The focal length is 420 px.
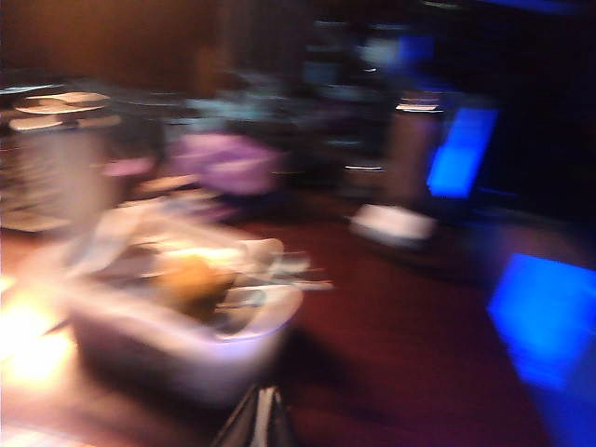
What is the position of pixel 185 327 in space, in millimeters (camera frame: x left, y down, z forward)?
(100, 85, 352)

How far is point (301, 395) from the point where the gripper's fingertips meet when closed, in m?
0.338

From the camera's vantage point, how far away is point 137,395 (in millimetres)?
381

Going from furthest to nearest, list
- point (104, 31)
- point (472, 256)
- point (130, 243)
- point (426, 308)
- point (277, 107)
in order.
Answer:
point (277, 107), point (104, 31), point (472, 256), point (426, 308), point (130, 243)

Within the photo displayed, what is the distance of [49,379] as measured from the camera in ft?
1.254

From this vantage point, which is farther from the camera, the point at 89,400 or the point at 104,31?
the point at 104,31

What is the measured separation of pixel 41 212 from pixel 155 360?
0.320 m

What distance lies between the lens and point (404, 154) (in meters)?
0.722

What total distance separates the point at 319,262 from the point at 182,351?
0.278 metres

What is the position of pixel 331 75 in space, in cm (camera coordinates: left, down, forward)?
(-6.4, -38.1, 108.3)

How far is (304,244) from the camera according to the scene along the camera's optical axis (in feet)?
2.087

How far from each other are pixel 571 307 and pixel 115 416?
1.942 feet

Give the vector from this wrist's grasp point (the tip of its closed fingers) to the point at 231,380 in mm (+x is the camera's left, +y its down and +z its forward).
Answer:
(54, 95, 266)

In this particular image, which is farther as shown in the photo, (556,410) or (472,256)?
(472,256)

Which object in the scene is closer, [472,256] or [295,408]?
[295,408]

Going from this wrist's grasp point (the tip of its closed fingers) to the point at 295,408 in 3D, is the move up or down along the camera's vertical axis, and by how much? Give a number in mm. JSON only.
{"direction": "down", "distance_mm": 133}

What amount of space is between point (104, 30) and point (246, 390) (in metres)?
0.858

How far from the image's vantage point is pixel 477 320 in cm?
54.3

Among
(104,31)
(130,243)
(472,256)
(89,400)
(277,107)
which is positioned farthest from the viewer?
(277,107)

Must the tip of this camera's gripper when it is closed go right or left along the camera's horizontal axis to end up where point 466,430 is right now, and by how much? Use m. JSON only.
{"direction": "right", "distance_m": 0.161}

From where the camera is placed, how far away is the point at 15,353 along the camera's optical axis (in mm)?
399

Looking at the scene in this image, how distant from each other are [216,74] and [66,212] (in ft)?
2.197

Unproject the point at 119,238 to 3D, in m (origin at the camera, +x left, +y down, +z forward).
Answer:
(0.178, 0.014, 0.405)

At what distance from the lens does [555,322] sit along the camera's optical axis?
1.869ft

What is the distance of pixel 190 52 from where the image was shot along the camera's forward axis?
100.2 cm

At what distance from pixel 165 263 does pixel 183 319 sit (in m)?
0.090

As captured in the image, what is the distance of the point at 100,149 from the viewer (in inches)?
17.66
